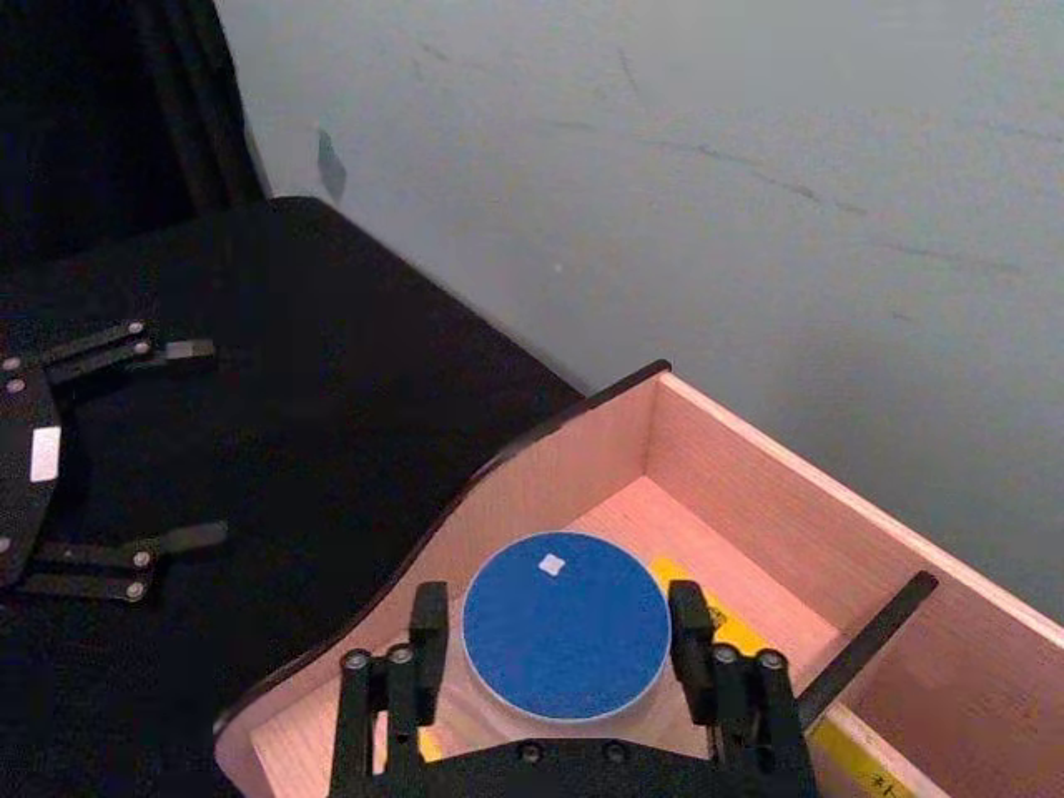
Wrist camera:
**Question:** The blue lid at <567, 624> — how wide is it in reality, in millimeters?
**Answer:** About 45 mm.

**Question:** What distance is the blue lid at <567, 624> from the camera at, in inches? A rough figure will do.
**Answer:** It's 6 in away.

